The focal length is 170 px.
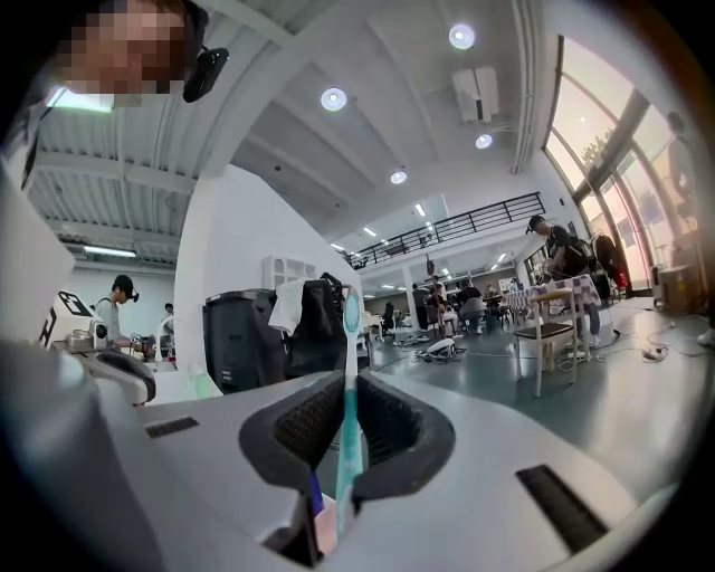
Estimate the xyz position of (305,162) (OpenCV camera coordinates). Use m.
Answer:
(-1.563, -4.341, 4.779)

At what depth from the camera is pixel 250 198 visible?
2.56 m

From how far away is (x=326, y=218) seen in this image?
7.26 metres

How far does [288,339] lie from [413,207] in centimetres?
648.3

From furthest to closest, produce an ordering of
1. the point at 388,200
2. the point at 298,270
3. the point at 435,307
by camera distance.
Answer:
the point at 388,200 > the point at 435,307 > the point at 298,270

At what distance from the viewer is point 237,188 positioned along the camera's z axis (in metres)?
2.33

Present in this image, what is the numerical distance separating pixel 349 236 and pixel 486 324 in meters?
6.13

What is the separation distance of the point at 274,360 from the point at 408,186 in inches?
264.30

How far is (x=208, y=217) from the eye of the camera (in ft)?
4.14

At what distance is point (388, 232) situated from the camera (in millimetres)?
7086

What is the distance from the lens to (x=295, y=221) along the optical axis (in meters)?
3.39

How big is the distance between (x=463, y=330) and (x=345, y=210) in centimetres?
622.1

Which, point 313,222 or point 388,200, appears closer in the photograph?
point 388,200

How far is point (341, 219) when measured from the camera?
7015 mm

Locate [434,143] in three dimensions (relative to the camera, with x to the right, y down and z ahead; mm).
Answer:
(2580, -4662, 4009)

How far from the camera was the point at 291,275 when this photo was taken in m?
2.81

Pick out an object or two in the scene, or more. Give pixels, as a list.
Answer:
- toothbrush (350, 335)

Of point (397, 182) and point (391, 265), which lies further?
point (391, 265)
